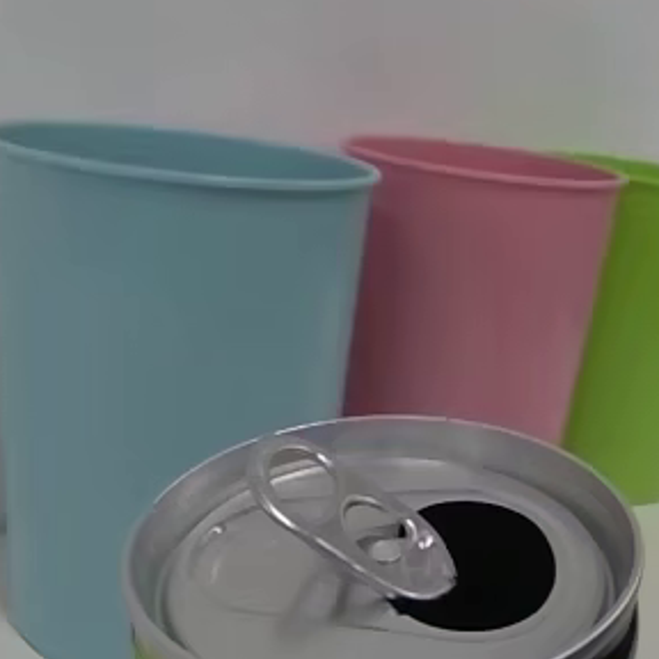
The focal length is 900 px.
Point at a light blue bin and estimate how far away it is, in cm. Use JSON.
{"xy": [136, 310], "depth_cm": 32.6}
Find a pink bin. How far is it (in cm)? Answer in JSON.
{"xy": [488, 284], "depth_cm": 46.9}
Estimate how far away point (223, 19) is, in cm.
47.1
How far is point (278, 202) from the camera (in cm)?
32.2
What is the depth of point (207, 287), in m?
0.327
